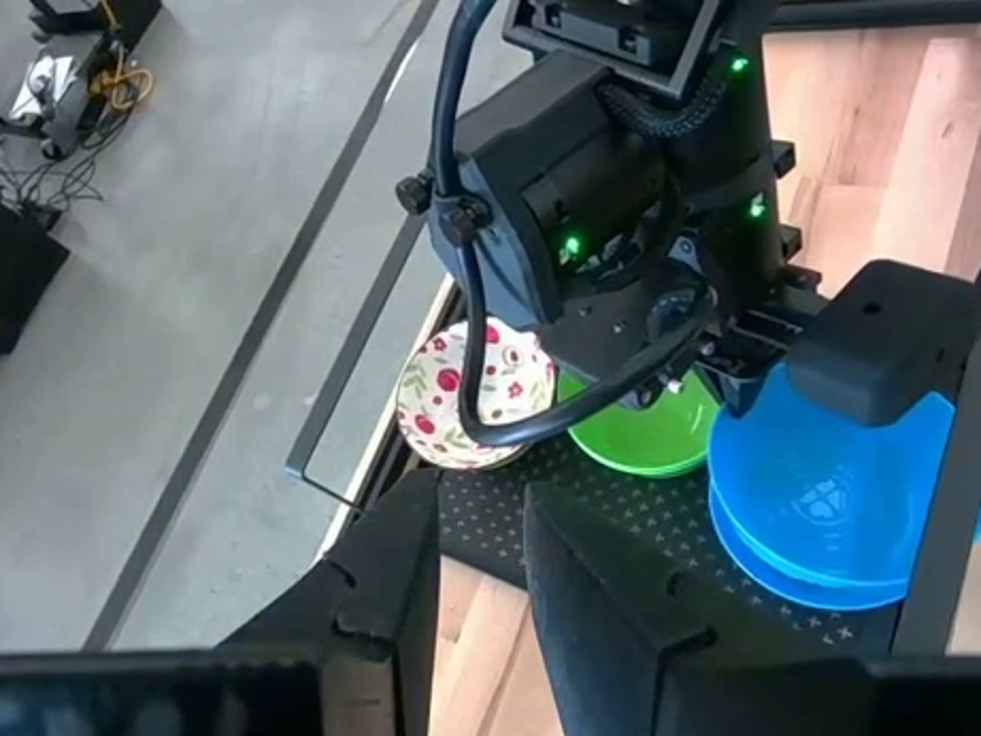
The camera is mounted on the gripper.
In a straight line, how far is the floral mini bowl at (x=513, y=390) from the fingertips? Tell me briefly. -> I'd put it at 422 millimeters.
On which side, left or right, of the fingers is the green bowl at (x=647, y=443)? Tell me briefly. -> From what I can see, right.
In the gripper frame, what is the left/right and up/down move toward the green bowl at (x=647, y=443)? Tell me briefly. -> Go 144 millimeters to the right and 138 millimeters down.
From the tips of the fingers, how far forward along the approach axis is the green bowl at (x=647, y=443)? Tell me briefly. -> It's 331 millimeters.
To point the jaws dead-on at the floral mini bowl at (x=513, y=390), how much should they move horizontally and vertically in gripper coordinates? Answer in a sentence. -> The gripper should go 61 millimeters to the right and 125 millimeters down.
